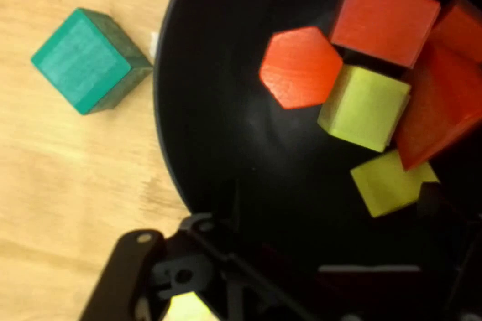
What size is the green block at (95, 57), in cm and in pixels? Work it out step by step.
Physical span ≈ 4.7 cm
Opposite edges: (59, 92), (123, 31)
Span in pixels = √((123 - 59)² + (92 - 31)²) = 88 px
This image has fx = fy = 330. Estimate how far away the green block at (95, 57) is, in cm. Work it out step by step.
Depth = focal length × physical span / span in pixels = 330 × 4.7 / 88 = 17.6 cm
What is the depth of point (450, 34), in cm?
14.6
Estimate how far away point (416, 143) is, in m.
0.153
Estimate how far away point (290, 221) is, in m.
0.173
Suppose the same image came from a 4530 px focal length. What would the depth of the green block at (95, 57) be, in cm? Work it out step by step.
Depth = focal length × physical span / span in pixels = 4530 × 4.7 / 88 = 241.9 cm
